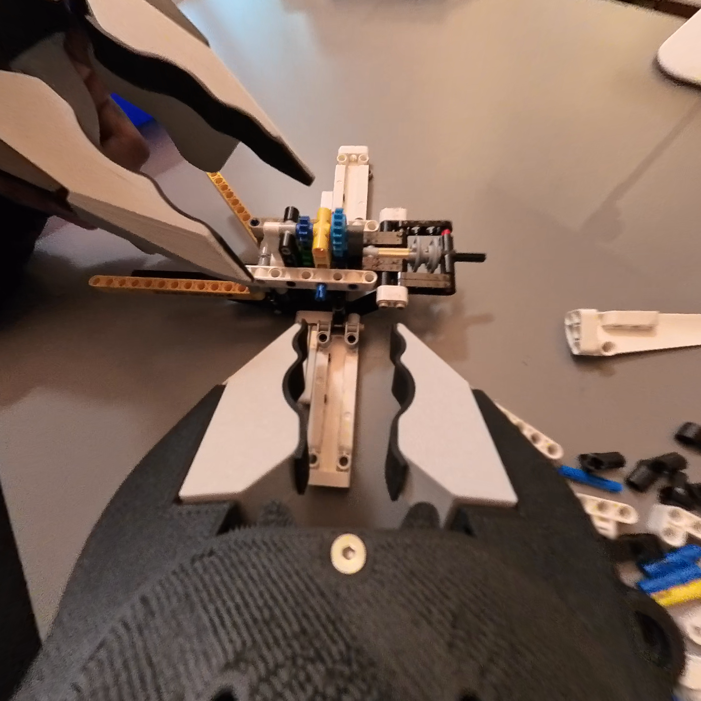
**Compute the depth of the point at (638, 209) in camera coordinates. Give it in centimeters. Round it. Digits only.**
18

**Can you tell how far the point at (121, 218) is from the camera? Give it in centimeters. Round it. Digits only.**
11

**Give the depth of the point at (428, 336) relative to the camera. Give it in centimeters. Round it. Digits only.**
17

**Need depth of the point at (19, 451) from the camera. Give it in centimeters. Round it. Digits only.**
19

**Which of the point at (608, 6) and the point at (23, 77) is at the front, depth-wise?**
point at (23, 77)

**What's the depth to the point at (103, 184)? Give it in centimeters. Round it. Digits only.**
10

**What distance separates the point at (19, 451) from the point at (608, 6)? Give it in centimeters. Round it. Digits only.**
56

